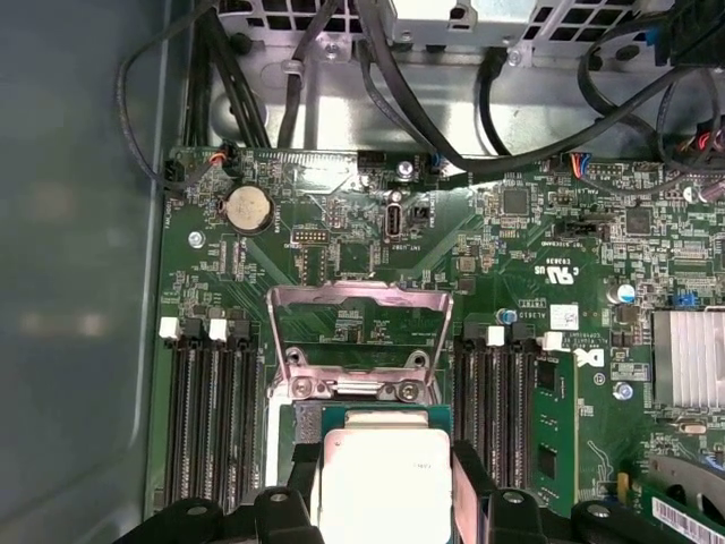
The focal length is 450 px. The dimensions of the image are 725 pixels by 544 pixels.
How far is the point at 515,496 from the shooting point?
10.6cm

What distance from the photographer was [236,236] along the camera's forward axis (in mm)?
206

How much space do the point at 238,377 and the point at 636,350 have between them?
18.0cm

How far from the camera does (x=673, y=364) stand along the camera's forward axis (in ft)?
0.63

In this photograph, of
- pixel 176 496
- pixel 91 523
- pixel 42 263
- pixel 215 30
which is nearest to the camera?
pixel 42 263

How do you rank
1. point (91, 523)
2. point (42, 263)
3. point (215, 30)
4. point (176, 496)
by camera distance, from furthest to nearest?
point (215, 30) → point (176, 496) → point (91, 523) → point (42, 263)

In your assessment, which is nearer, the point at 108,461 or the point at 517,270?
the point at 108,461

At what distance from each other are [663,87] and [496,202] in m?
0.09

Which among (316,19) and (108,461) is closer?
(108,461)

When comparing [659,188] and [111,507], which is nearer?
[111,507]

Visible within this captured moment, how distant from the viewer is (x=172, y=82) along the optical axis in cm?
21.4

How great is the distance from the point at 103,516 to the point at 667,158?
279 millimetres

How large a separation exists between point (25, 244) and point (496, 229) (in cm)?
17.8

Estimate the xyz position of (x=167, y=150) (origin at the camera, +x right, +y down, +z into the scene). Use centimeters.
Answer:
(-9.0, -5.9, 20.8)

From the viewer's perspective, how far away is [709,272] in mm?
207

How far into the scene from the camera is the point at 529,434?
7.61 inches

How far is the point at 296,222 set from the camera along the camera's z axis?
0.678 ft

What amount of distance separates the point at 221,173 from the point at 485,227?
0.12m

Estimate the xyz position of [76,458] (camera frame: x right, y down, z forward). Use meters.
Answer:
(-0.096, 0.061, 0.150)

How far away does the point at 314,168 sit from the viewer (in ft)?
0.69

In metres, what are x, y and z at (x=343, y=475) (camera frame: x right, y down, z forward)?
(-0.005, 0.064, 0.145)

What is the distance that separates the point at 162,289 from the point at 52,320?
0.220ft

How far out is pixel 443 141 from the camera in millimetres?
179
